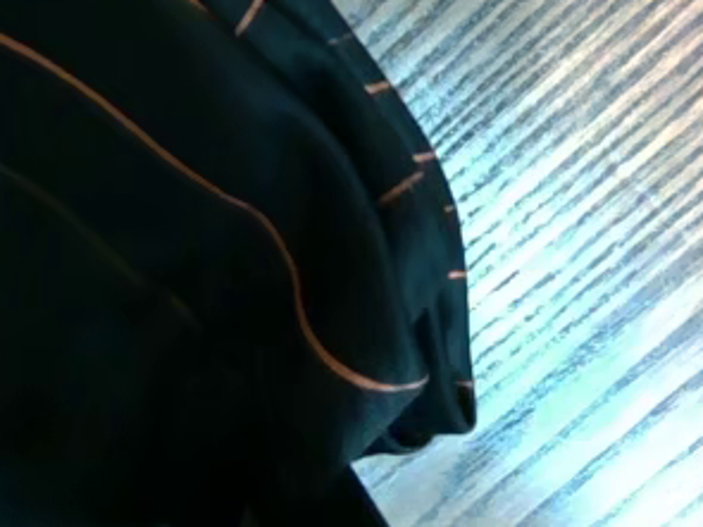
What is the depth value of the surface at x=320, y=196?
8.5cm

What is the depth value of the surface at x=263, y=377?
9.4cm

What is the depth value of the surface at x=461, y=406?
10.9cm

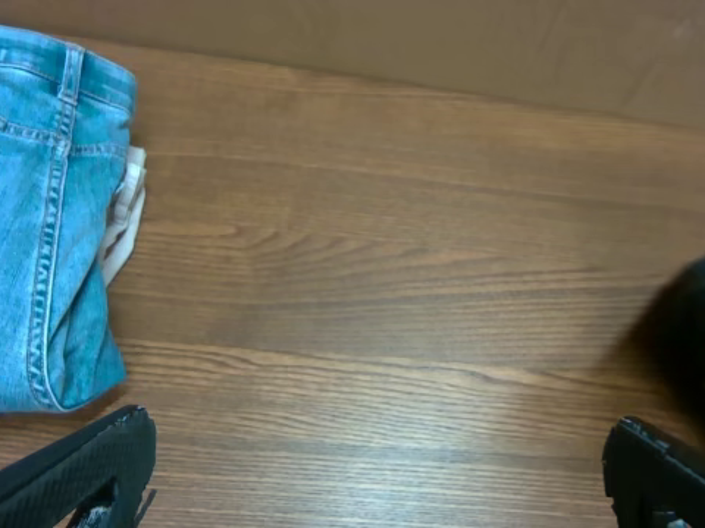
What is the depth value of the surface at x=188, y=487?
33.7cm

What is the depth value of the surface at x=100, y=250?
38.9cm

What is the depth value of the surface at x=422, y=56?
57.3cm

